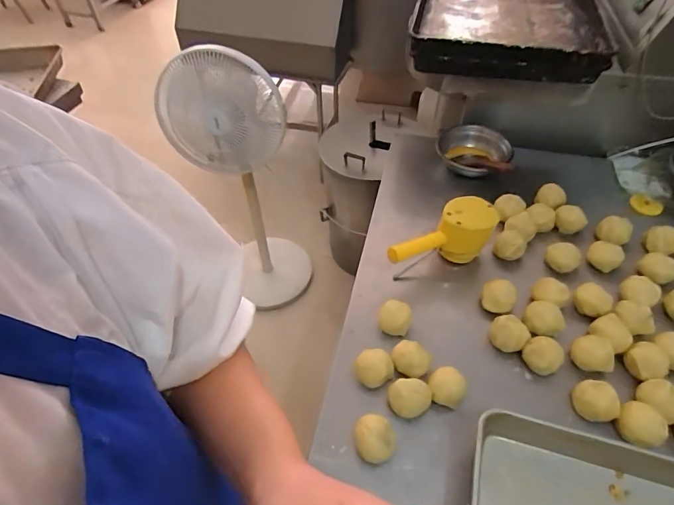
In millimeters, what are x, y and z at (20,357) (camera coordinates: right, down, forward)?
(-134, 45, 183)

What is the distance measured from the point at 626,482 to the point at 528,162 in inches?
28.53

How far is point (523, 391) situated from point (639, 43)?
2.536ft

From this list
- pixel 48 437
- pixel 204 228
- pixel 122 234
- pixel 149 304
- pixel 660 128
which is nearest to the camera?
pixel 48 437

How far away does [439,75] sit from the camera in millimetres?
942

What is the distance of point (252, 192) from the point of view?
4.440ft

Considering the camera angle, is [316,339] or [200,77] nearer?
[200,77]

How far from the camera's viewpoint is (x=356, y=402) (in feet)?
2.12

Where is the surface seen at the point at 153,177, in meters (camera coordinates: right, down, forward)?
(-0.130, -0.053, 0.306)

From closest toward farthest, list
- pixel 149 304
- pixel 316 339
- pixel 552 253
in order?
1. pixel 149 304
2. pixel 552 253
3. pixel 316 339

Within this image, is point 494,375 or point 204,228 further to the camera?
point 494,375

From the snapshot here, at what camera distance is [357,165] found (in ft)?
4.55

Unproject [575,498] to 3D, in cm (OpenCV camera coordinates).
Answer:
(28.7, 29.6, 52.0)

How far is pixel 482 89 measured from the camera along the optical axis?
0.97 m

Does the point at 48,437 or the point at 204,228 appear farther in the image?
the point at 204,228

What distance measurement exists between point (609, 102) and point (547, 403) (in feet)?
2.35

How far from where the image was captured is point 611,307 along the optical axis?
0.69 metres

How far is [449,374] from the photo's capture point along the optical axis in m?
0.61

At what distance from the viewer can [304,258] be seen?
72.06 inches

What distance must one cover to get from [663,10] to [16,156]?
1.12 m

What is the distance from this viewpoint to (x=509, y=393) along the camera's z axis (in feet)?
2.16

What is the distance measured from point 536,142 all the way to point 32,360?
3.902 feet

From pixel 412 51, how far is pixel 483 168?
29.1 centimetres
